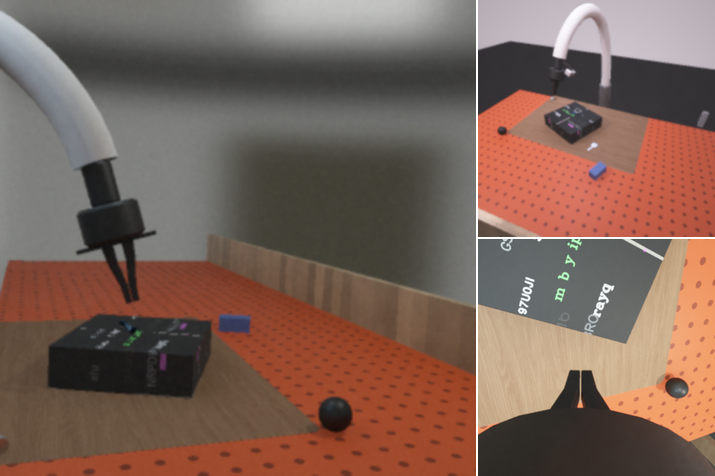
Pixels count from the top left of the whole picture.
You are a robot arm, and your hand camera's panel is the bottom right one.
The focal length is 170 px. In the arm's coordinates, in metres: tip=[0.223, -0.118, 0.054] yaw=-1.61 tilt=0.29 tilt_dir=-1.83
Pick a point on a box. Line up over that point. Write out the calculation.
Box: pixel (557, 263)
Spot straight below the gripper: (555, 329)
Offset right in the image ≈ -0.004 m
Offset up in the image ≈ 0.086 m
Image right, in the arm's axes = (cos(yaw), sin(yaw)) = (cos(-1.61), sin(-1.61)) = (-0.039, -0.999)
Image up, in the arm's axes = (-sin(yaw), cos(yaw)) = (0.999, -0.039)
Move = offset right × image right + offset up × image up = -0.004 × (-0.039, -0.999) + 0.086 × (0.999, -0.039) = (0.086, 0.001) m
New position = tip + move = (0.223, -0.118) + (0.086, 0.001) = (0.309, -0.117) m
Distance to move = √(0.086² + 0.001²) = 0.086 m
Already lined up (within 0.02 m)? 0.086 ≥ 0.02, so no
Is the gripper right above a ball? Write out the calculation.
Ball: pixel (677, 387)
Spot straight below the gripper: (555, 329)
Offset right in the image ≈ 0.228 m
Offset up in the image ≈ -0.125 m
Image right, in the arm's axes = (cos(yaw), sin(yaw)) = (cos(-1.61), sin(-1.61)) = (-0.039, -0.999)
Image up, in the arm's axes = (-sin(yaw), cos(yaw)) = (0.999, -0.039)
Move = offset right × image right + offset up × image up = 0.228 × (-0.039, -0.999) + (-0.125) × (0.999, -0.039) = (-0.134, -0.223) m
New position = tip + move = (0.223, -0.118) + (-0.134, -0.223) = (0.089, -0.341) m
Distance to move = √((-0.134)² + (-0.223)²) = 0.260 m
Lined up (within 0.02 m)? 0.260 ≥ 0.02, so no
